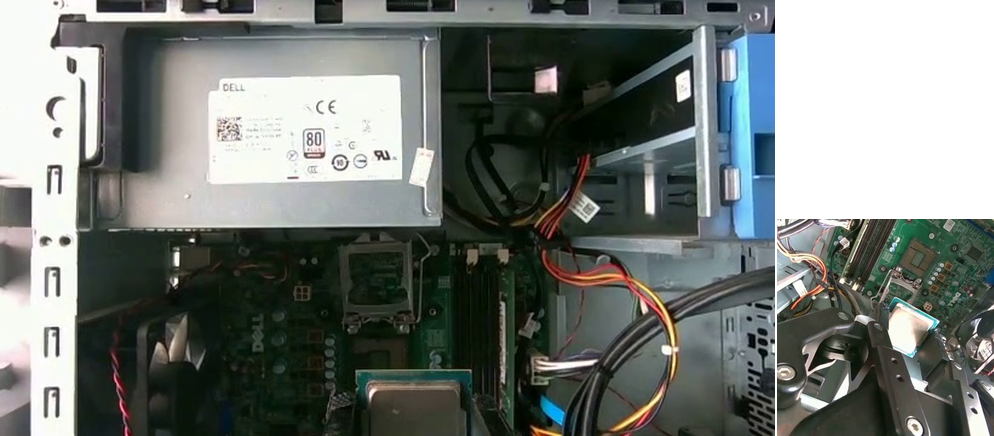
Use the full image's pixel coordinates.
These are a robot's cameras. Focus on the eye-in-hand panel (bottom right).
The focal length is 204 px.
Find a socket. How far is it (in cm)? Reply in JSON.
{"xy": [919, 257], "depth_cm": 29.3}
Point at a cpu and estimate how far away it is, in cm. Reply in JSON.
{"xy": [909, 328], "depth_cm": 14.9}
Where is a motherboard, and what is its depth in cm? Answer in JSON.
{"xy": [954, 255], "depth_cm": 29.2}
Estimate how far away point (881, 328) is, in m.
0.114
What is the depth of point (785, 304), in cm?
28.4
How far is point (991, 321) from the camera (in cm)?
23.5
